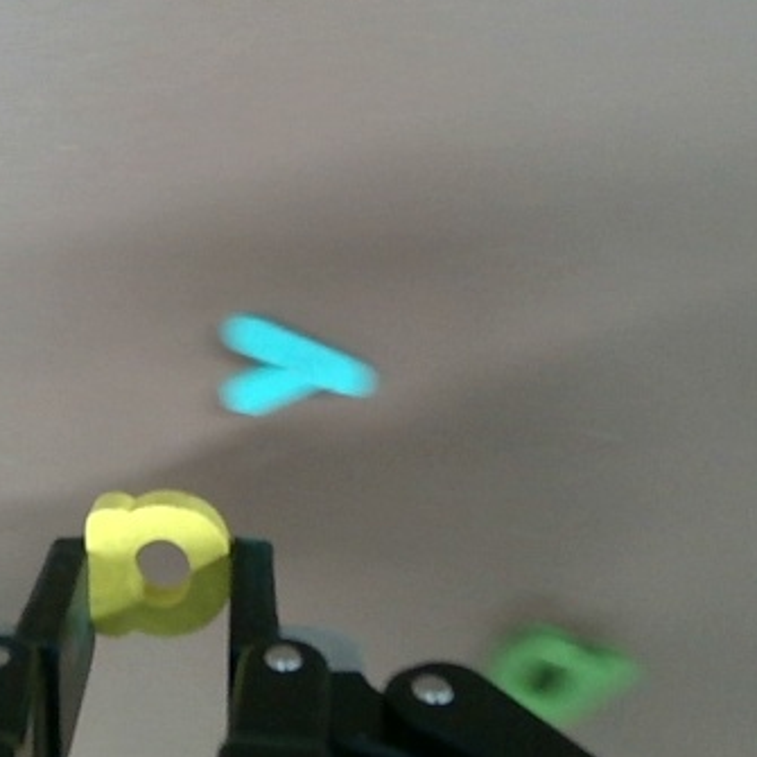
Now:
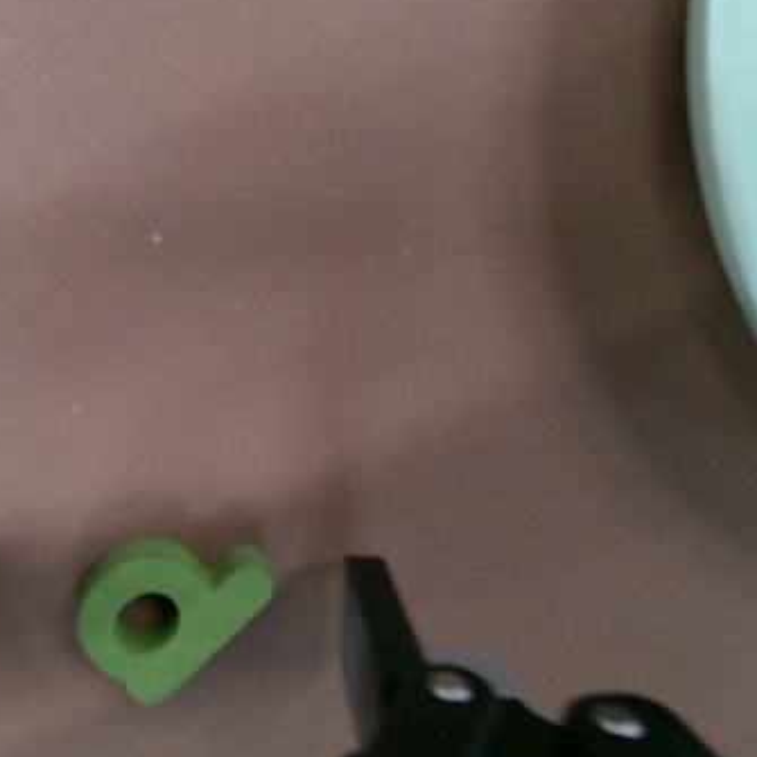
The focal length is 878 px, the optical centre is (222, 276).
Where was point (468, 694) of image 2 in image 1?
on the gripper
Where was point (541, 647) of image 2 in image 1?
out of view
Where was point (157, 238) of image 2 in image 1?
[610, 436]
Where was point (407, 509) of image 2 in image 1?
[716, 637]
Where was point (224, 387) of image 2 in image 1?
[625, 538]
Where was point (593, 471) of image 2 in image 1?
out of view
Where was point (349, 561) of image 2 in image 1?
on the gripper
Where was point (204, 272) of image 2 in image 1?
[632, 462]
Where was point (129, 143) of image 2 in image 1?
[610, 373]
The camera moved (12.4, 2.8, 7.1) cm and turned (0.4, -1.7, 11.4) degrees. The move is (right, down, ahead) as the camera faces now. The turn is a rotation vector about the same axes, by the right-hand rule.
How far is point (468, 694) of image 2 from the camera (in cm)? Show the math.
Match in image 1: it moves with the camera, so can't triangulate
Depth by eye ≈ 10.9 cm
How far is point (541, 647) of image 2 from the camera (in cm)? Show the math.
Match in image 1: out of view, so can't triangulate
Depth by eye ≈ 16.6 cm
